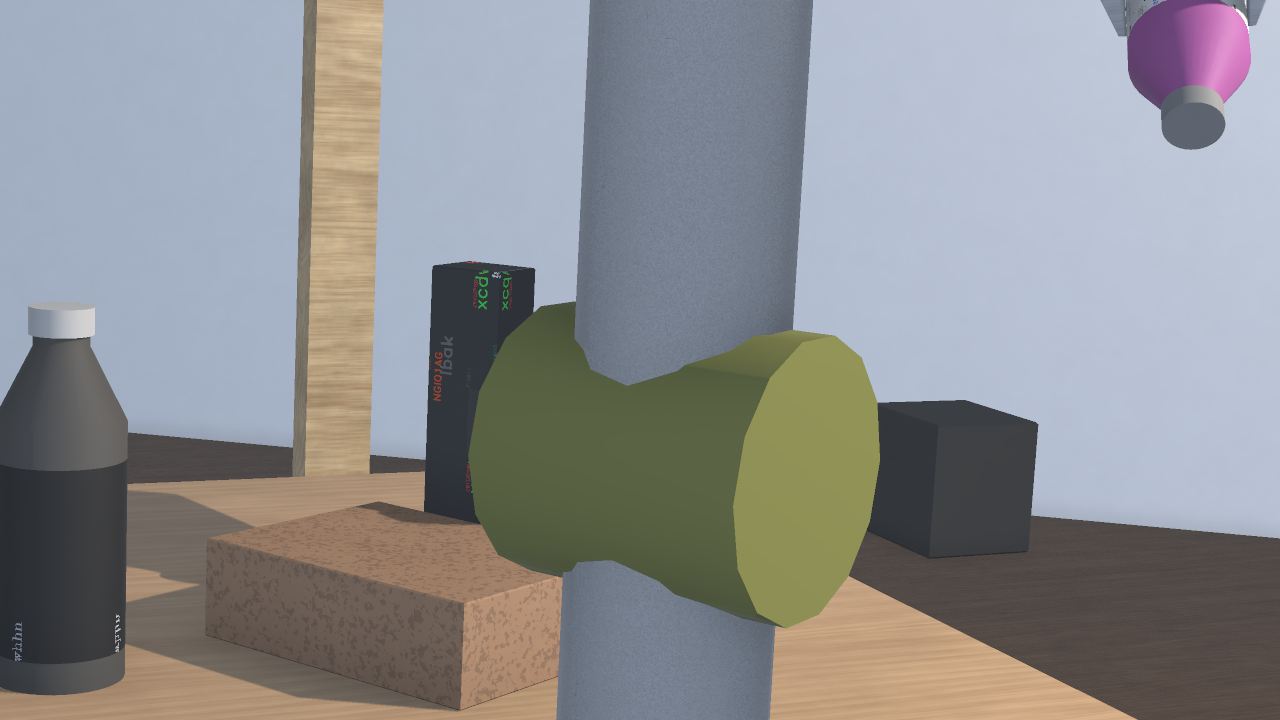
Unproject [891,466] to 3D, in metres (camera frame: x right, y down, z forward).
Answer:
(0.514, 0.218, 4.216)

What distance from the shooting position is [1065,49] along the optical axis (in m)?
4.393

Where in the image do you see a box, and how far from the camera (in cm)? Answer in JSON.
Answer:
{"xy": [387, 603], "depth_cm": 98.0}

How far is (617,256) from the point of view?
26.14 inches

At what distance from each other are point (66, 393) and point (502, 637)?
0.231 m

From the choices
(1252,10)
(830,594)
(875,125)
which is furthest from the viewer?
(875,125)

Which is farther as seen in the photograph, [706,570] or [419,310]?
[419,310]

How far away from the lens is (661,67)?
25.54 inches

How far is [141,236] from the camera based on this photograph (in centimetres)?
488.7

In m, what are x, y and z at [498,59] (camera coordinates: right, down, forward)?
(-0.319, -0.678, 4.650)

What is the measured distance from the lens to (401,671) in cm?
97.9

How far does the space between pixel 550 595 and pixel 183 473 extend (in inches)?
144.29

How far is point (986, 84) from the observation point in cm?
443.7

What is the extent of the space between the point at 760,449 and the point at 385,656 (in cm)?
39.3

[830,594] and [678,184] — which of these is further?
[830,594]

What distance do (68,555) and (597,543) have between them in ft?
1.216

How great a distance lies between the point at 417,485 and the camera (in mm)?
1439

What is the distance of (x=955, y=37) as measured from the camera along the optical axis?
174.67 inches
